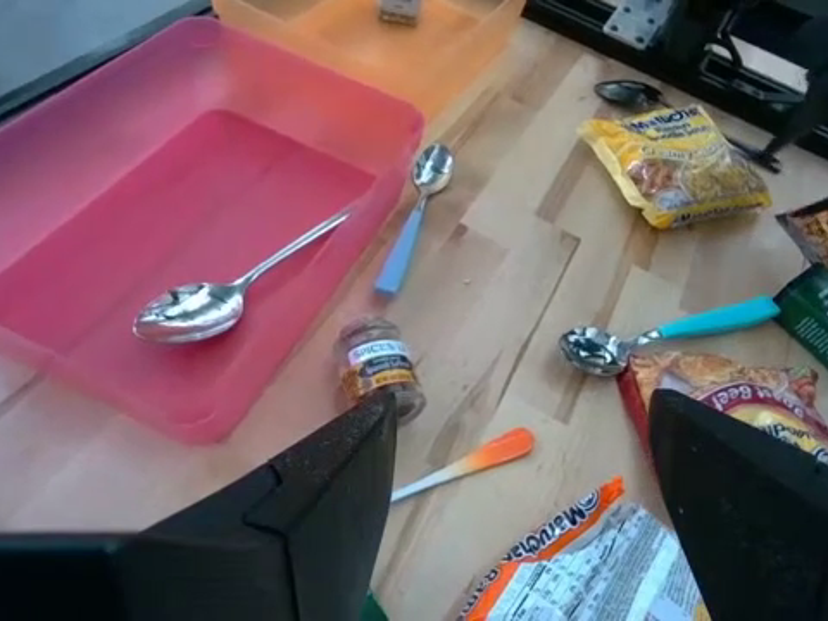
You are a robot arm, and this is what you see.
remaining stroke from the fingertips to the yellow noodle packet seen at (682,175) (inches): 15
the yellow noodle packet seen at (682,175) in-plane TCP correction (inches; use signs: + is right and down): [6, 0]
